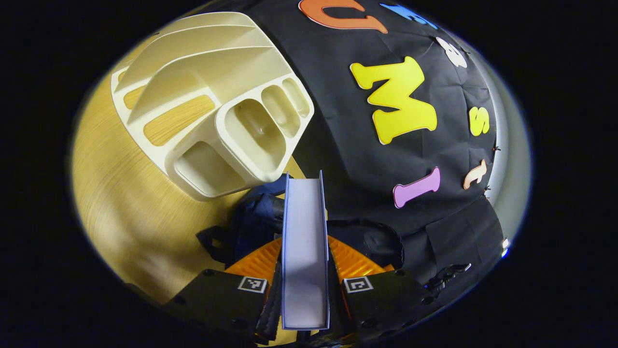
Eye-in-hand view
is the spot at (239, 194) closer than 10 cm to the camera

nope

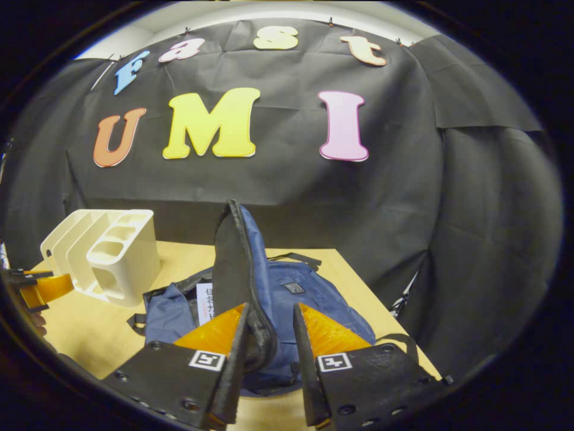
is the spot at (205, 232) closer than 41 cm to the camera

nope

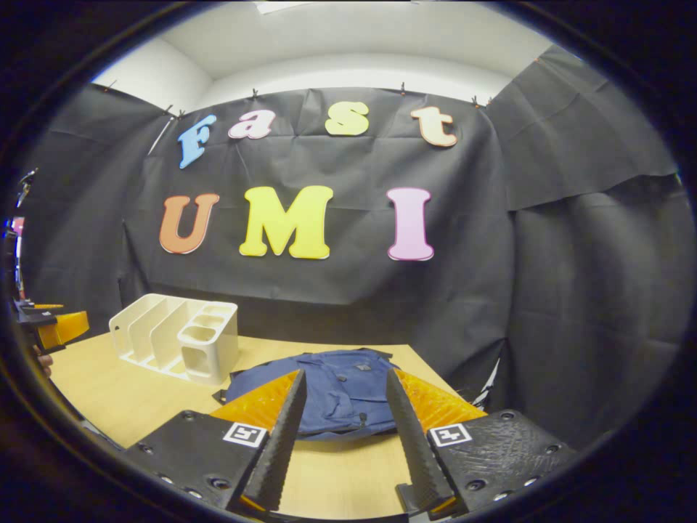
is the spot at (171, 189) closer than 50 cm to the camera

nope

